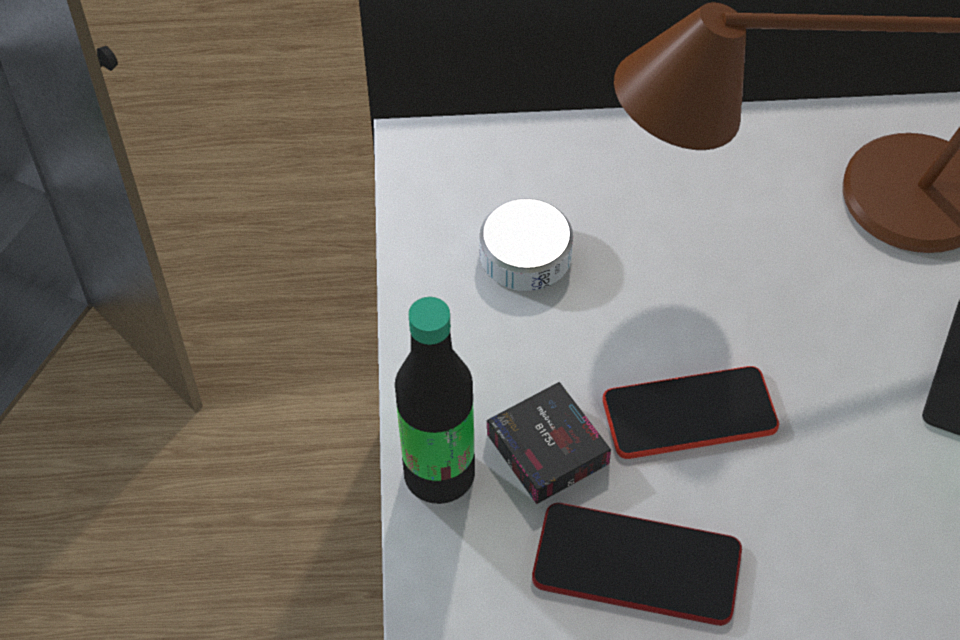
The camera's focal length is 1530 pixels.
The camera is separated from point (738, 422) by 130 cm.
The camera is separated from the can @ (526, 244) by 137 cm.
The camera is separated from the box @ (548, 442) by 127 cm.
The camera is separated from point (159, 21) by 260 cm.
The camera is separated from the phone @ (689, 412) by 130 cm.
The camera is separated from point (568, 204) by 144 cm.
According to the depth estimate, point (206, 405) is 216 cm from the camera.
